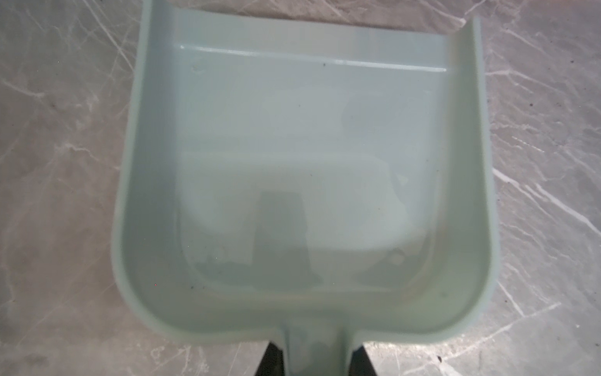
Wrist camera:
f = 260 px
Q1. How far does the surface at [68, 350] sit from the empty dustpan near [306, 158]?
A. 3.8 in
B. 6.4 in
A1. B.

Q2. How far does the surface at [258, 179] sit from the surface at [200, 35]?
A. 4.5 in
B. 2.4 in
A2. B.

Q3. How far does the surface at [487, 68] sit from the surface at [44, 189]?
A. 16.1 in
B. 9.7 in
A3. B.

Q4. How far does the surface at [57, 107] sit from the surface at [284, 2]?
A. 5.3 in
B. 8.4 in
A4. A.

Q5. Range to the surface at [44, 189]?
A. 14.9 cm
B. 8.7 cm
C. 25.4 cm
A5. A.

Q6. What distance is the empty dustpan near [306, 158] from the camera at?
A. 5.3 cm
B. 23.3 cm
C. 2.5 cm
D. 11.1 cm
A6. D.

